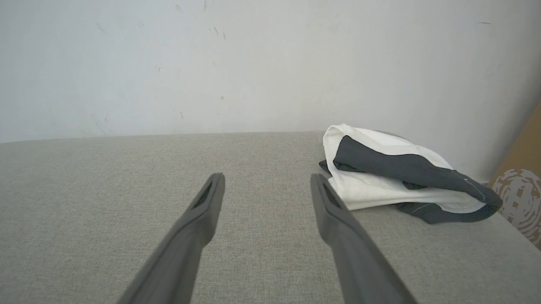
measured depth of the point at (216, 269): 21 centimetres
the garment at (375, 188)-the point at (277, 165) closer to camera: the garment at (375, 188)
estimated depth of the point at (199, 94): 59 centimetres
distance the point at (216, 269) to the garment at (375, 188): 20 centimetres
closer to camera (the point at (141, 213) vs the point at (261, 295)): the point at (261, 295)
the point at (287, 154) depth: 38 centimetres
